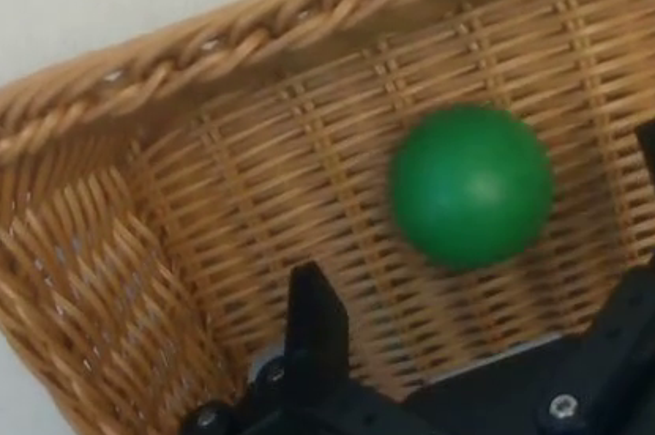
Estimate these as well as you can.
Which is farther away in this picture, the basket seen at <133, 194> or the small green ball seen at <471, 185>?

the basket

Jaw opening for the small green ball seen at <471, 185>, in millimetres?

43 mm

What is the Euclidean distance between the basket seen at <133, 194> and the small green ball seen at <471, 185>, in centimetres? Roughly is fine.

10 cm

